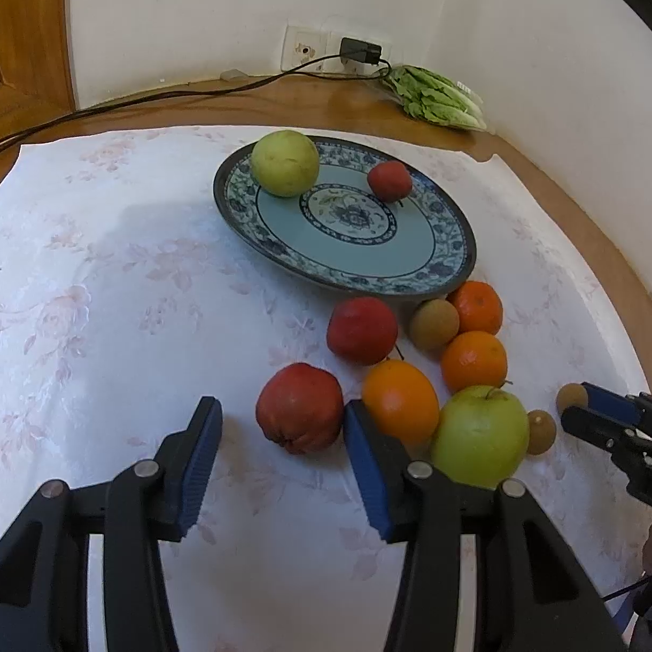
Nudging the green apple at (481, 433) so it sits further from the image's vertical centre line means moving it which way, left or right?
right
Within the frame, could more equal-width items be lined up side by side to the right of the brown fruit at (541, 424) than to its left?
no
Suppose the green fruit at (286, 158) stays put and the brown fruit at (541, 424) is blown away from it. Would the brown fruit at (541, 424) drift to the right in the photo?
yes
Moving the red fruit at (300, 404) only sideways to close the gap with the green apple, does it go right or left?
right
